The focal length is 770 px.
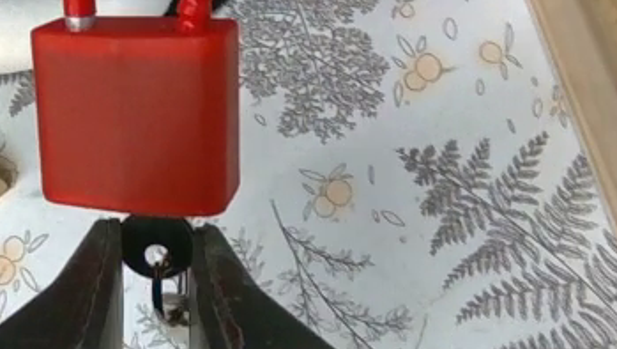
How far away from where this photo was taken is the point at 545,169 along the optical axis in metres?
0.301

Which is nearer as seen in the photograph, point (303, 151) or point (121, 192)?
point (121, 192)

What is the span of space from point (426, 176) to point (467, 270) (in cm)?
3.7

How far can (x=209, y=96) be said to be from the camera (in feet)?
0.398

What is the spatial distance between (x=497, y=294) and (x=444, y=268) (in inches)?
0.79

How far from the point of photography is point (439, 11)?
0.311m

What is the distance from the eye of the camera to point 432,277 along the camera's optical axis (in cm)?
29.3

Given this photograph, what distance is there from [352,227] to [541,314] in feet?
0.235

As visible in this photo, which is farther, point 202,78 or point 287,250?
point 287,250

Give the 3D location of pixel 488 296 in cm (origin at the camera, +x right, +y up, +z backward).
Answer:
(6.2, -4.3, -29.2)

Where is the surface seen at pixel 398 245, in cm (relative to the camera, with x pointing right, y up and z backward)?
(3.1, -2.6, -29.4)

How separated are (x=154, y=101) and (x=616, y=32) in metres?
0.183

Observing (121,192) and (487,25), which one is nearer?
(121,192)

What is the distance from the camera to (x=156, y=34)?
4.66 inches

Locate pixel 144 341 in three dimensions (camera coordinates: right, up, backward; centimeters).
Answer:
(-6.2, -6.3, -28.4)

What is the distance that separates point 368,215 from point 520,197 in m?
0.055

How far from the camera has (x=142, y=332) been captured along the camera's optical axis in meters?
0.285

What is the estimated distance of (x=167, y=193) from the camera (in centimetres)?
12.6

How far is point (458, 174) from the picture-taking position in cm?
30.0

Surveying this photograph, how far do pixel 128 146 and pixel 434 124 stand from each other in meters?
0.195

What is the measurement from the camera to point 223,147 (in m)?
0.125
